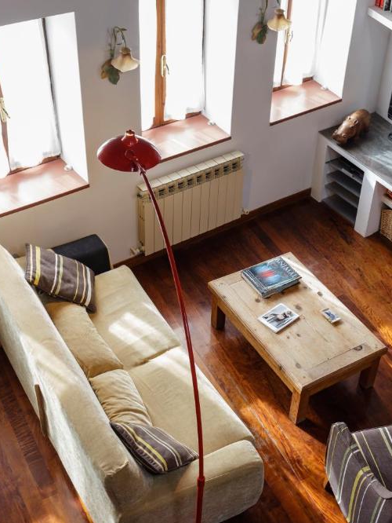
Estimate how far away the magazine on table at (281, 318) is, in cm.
527.3
